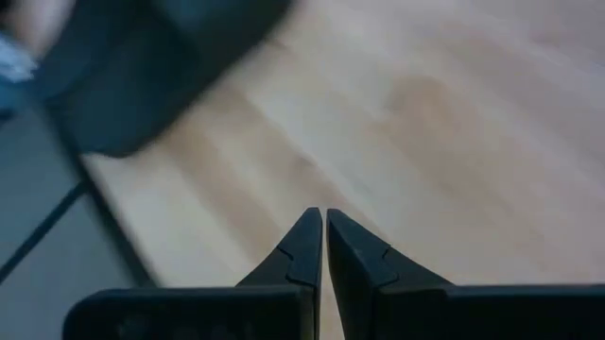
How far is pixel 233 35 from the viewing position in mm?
213

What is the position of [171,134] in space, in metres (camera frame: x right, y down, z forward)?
(-0.100, -0.028, 0.237)

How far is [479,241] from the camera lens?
0.16m

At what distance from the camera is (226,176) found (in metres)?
0.21

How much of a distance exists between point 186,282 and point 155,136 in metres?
0.11

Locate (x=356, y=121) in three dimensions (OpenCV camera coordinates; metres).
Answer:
(0.035, -0.032, 0.194)

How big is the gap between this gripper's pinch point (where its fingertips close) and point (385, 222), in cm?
7.8

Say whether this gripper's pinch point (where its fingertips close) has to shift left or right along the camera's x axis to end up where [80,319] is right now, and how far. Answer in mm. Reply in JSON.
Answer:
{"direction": "left", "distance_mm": 35}

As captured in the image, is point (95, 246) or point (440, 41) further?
point (95, 246)

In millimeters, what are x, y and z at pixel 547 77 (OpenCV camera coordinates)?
(134, -51, 165)

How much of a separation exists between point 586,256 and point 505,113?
0.08 meters

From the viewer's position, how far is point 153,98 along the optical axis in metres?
0.22

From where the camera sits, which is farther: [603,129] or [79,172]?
[79,172]

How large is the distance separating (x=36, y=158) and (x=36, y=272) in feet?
0.32

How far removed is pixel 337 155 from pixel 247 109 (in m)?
0.08

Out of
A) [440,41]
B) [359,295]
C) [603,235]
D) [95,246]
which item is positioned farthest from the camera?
[95,246]

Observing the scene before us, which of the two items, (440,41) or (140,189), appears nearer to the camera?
(440,41)

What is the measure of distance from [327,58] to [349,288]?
16.9cm

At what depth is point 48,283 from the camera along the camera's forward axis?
0.781 feet

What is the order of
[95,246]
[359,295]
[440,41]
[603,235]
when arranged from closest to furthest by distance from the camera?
[359,295] → [603,235] → [440,41] → [95,246]

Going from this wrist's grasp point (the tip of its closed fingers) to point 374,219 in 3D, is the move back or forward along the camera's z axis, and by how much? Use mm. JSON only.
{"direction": "forward", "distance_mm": 69}

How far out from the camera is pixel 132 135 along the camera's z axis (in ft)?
0.73

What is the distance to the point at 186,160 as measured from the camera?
22.7 centimetres

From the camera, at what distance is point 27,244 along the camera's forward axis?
0.834ft

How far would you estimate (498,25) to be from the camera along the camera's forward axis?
0.585 ft

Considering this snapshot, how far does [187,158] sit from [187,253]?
0.226ft

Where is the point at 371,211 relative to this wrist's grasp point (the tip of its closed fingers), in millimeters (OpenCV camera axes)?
(31, 5, 71)
